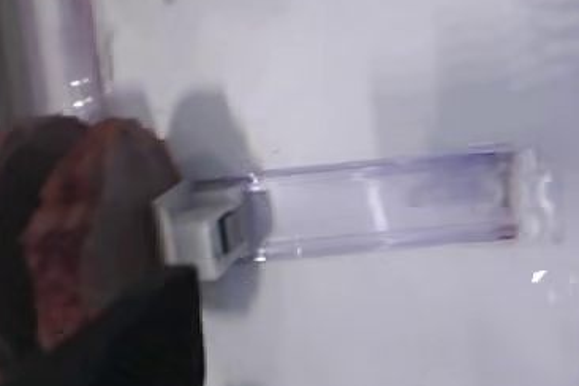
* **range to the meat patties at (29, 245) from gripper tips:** 5.0 inches
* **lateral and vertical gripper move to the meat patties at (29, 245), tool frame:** left: 3.8 inches; down: 1.1 inches
